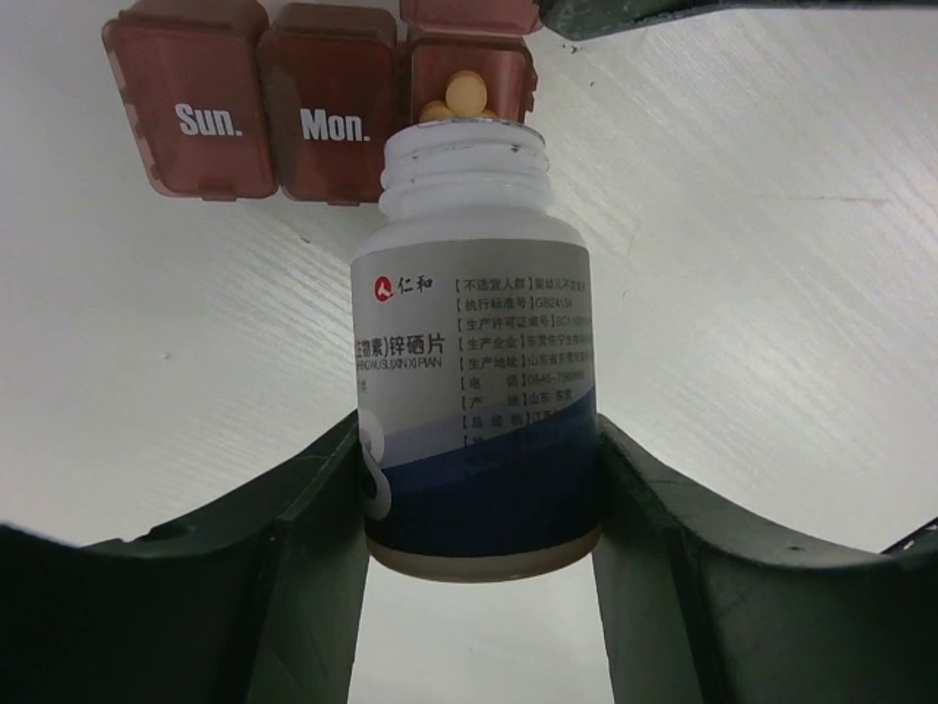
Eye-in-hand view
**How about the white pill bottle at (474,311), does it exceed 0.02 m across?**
Yep.

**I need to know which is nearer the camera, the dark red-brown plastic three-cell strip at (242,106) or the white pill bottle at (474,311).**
white pill bottle

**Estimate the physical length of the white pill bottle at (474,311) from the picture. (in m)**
0.082

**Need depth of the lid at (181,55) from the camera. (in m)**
0.113

